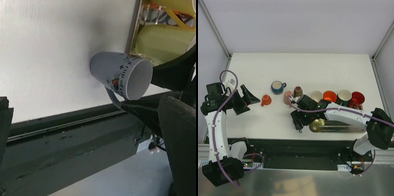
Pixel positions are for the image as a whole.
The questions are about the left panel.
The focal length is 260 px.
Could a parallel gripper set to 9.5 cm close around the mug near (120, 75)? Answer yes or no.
Yes
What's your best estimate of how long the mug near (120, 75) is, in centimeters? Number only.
10.1
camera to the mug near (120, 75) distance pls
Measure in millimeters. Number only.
376
